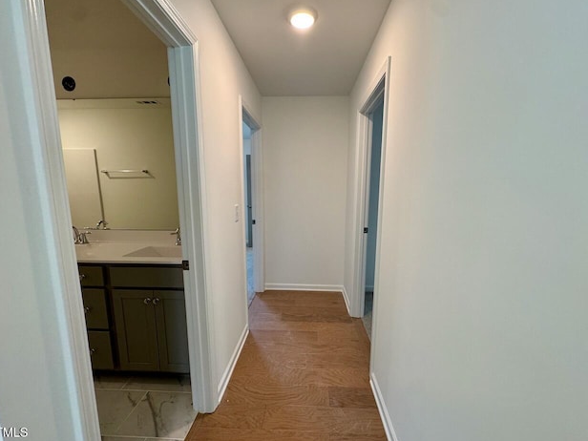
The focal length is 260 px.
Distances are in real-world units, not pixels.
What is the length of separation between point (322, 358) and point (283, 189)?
6.25 feet

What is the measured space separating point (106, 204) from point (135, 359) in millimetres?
1268

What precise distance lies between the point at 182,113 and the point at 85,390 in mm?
1162

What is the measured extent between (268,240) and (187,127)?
2128 mm

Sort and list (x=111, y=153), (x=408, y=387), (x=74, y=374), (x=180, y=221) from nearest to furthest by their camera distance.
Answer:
(x=74, y=374)
(x=408, y=387)
(x=180, y=221)
(x=111, y=153)

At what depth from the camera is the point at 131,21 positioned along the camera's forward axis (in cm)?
153

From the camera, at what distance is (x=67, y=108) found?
6.78 ft

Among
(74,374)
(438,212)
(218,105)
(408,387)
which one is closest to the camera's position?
(74,374)

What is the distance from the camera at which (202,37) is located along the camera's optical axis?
1379 mm

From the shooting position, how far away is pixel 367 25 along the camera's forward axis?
168 centimetres

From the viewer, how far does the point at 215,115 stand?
1572mm

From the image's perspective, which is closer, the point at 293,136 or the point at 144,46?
the point at 144,46

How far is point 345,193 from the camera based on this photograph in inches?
123

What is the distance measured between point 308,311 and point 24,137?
265 cm

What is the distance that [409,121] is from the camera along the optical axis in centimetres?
120

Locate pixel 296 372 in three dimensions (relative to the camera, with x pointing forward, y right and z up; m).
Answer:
(1.89, 0.02, -1.14)

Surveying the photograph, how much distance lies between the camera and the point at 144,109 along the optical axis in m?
2.10

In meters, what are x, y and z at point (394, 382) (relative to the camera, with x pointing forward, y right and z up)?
(1.34, 0.54, -0.86)

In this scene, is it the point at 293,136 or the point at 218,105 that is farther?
the point at 293,136

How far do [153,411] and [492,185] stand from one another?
2089 millimetres

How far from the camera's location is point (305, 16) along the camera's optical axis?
156 cm

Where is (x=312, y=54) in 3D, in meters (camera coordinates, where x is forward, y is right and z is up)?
(2.07, 0.15, 1.33)

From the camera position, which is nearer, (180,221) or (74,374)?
(74,374)
